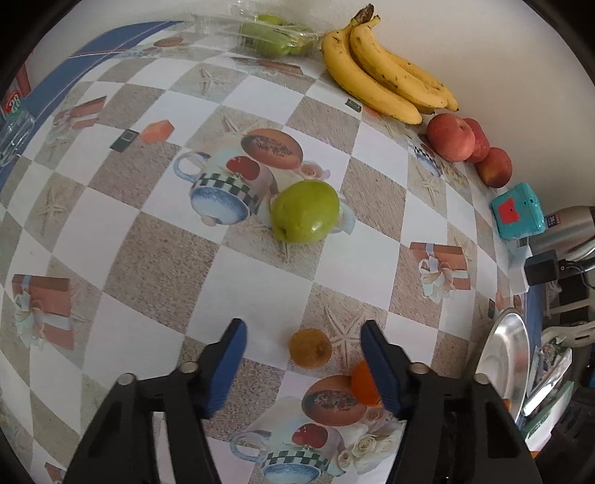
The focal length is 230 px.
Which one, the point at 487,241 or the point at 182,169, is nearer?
the point at 182,169

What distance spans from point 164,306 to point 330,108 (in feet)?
0.770

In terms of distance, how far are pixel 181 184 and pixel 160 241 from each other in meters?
0.045

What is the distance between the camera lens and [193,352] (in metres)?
0.119

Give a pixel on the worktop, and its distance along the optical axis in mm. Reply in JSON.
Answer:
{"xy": [260, 283], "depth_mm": 142}

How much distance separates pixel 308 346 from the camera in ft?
0.393

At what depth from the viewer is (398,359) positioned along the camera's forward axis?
0.080 metres

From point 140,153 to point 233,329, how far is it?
157 mm

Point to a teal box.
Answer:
[517, 211]

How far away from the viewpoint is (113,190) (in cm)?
12.2

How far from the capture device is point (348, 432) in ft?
0.436

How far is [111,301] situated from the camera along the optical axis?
10.7 centimetres

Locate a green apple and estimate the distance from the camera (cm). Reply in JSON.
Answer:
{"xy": [306, 212], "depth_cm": 12.7}

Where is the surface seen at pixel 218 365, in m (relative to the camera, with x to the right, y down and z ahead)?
(-0.031, 0.038, 0.074)

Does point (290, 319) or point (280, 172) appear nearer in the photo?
point (290, 319)

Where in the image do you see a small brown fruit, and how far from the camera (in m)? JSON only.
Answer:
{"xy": [311, 348], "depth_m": 0.119}

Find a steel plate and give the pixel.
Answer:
(506, 354)

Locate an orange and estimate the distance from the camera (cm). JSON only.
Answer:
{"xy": [363, 384], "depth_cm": 12.5}

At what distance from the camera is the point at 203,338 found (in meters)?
0.123

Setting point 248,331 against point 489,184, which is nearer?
point 248,331

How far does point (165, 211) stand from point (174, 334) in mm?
81

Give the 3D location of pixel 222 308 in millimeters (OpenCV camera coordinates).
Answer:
(-48, 28, 131)

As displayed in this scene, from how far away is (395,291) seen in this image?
17.3cm
